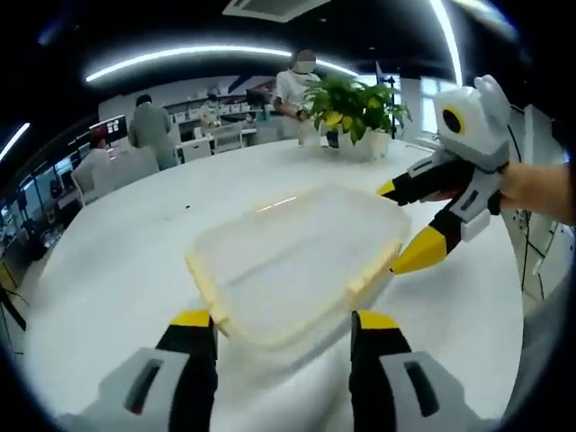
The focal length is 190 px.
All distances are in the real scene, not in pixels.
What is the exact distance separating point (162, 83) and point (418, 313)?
6237 mm

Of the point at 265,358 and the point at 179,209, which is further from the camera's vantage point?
the point at 179,209

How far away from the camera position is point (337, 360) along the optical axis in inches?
4.47

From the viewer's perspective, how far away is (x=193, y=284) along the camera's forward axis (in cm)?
18.6

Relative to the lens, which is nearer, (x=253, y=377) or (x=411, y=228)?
(x=253, y=377)

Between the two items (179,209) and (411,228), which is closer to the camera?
(411,228)

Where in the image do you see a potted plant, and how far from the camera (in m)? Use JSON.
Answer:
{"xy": [355, 112], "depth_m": 0.501}

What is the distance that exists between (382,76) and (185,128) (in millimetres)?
4923

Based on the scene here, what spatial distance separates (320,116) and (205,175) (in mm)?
450

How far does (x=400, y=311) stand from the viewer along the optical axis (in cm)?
14.1

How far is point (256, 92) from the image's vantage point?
3517 millimetres

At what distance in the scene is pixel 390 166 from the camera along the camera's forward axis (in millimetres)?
580

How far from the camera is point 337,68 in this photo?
4.283 meters

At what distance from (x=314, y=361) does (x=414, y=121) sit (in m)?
6.264

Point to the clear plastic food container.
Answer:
(301,262)

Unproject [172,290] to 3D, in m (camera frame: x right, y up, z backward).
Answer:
(-0.128, -0.076, -0.177)

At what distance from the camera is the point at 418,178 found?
0.523ft

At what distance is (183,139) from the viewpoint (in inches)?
170.26

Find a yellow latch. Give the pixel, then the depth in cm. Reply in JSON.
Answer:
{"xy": [371, 274], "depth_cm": 10.7}

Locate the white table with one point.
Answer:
(118, 262)

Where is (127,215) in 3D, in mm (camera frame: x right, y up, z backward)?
(-408, 20, -362)
